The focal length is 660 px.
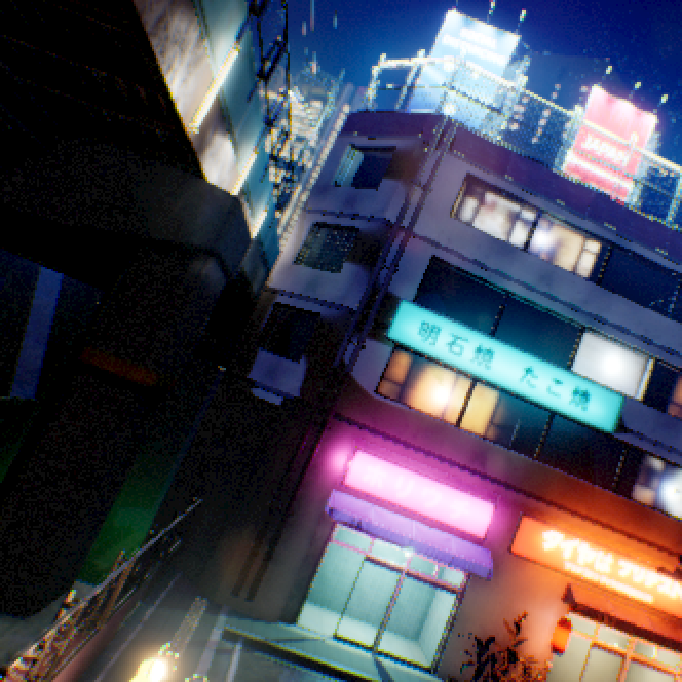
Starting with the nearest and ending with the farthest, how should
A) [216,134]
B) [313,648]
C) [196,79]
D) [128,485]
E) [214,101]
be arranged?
[196,79], [214,101], [216,134], [313,648], [128,485]

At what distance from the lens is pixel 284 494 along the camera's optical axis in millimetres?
19263

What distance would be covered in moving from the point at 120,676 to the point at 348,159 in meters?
16.2

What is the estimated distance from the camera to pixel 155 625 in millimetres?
15774

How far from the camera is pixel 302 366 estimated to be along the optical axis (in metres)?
20.1

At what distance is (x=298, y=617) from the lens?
63.5 ft

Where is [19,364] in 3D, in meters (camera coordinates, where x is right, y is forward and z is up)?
(-20.12, 46.43, -1.36)

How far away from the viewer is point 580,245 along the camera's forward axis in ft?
69.3

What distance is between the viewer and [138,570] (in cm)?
1565

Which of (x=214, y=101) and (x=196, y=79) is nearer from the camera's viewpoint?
(x=196, y=79)

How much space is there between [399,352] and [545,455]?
5707 millimetres

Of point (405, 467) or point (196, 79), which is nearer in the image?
point (196, 79)

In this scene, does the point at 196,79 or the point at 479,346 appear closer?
the point at 196,79

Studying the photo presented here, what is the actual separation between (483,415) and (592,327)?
14.9 ft

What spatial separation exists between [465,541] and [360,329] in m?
7.03

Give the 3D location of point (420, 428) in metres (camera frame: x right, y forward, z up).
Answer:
(2.45, 19.61, -2.57)

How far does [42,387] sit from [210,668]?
3547cm

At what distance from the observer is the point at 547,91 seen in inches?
2874

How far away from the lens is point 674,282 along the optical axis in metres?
21.2

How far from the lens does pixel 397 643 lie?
21004 millimetres

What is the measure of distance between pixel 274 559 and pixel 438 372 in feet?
23.3

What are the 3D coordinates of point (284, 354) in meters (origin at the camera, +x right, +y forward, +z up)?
(-1.66, 21.63, -0.38)

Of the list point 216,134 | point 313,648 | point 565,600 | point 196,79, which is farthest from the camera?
point 565,600
